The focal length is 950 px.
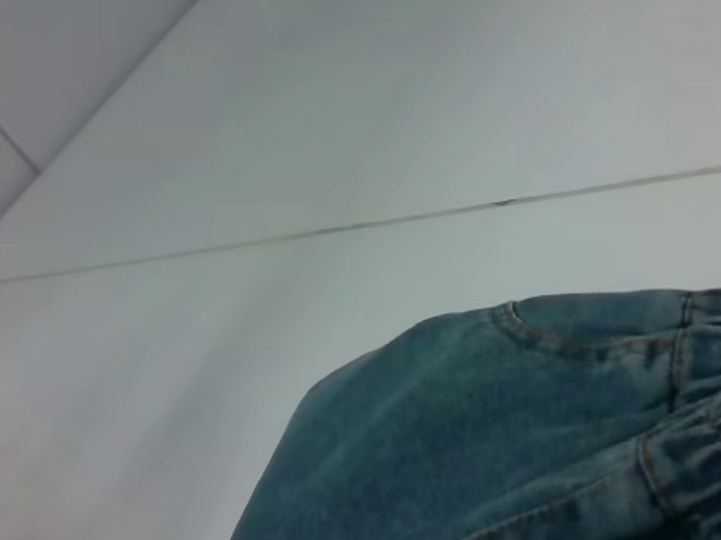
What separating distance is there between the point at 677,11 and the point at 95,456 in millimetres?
465

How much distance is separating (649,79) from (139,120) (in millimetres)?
646

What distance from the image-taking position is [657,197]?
498mm

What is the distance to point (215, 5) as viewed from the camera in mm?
1243

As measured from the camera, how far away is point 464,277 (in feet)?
1.75

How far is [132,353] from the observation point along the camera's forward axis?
671mm

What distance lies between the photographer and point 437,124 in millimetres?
682

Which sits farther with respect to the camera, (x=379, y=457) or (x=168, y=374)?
(x=168, y=374)

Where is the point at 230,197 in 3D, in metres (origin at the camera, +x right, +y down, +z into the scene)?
(-0.108, -0.060, 0.781)

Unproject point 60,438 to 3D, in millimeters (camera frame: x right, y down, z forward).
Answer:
(-201, 113, 636)

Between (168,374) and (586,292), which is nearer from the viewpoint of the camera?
(586,292)

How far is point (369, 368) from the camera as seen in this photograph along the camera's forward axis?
18.10 inches

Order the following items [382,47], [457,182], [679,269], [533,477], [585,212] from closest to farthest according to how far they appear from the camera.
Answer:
[533,477] < [679,269] < [585,212] < [457,182] < [382,47]

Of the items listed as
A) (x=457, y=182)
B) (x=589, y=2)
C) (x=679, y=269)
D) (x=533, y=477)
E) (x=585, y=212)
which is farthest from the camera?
(x=589, y=2)

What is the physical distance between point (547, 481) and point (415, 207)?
26.8 centimetres

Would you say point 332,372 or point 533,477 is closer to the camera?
point 533,477

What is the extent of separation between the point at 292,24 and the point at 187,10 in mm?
338

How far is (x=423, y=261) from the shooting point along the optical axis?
565mm

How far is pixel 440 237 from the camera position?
57.3cm

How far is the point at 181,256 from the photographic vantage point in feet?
2.45

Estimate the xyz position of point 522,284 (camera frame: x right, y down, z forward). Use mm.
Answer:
(84, 8, 501)

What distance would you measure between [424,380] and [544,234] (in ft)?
0.42

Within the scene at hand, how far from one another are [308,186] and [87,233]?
284 millimetres
